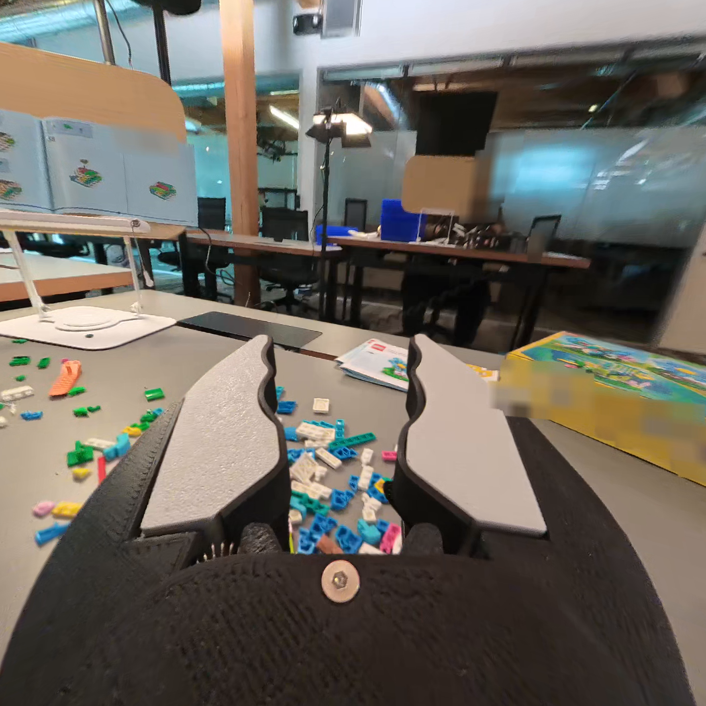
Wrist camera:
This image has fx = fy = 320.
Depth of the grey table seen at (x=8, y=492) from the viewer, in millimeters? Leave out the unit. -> 213
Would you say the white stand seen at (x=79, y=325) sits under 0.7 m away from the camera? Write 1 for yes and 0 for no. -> 1
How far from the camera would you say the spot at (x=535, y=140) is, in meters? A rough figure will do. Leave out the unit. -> 3.11
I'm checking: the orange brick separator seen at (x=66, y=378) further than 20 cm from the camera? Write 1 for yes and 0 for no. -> 1
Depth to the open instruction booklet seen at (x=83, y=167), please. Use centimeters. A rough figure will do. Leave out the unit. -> 45
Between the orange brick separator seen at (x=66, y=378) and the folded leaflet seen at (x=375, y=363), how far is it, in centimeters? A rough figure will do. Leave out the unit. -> 37
